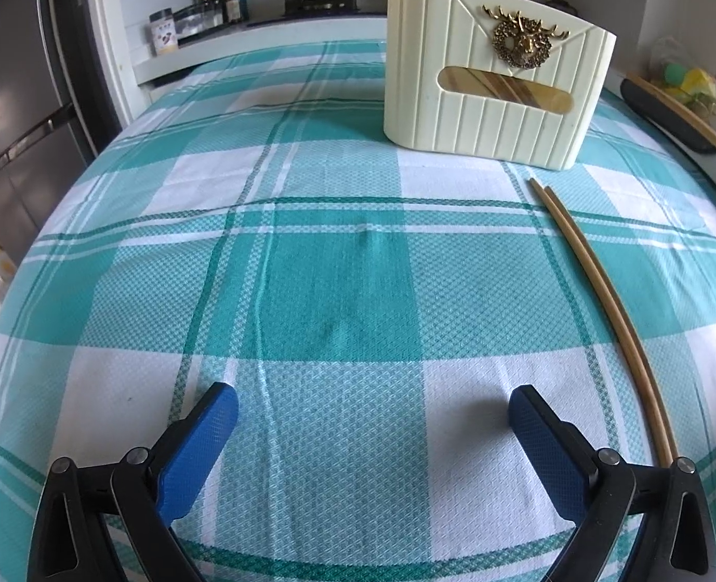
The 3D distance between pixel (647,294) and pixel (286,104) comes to 34 cm.
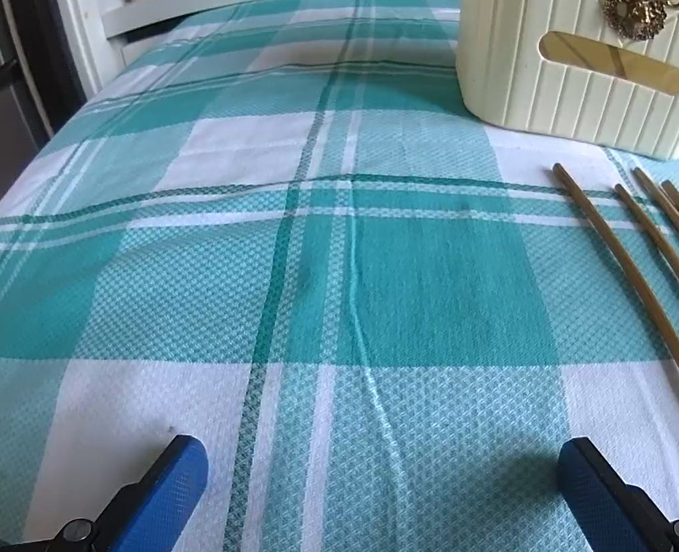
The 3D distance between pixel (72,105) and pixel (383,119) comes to 64 cm.
